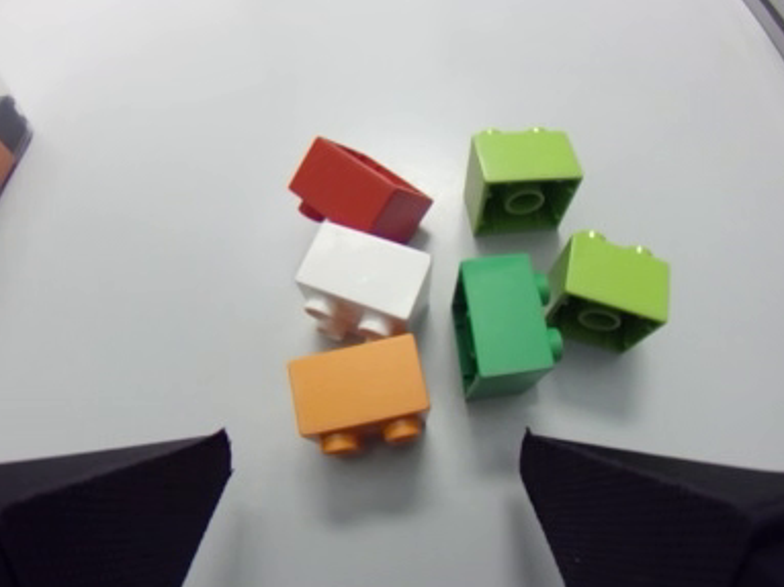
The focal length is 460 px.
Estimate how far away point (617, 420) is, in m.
0.130
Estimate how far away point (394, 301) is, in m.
0.115
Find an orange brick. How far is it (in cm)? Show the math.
Position in the image: (357, 391)
Edges: (297, 412), (425, 384)
Apparent size = √((425 − 297)² + (412 − 384)²) = 131 px
True size ≈ 3.1 cm
Depth = focal length × true size / apparent size = 460 × 3.1 / 131 = 10.9 cm
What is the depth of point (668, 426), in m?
0.128
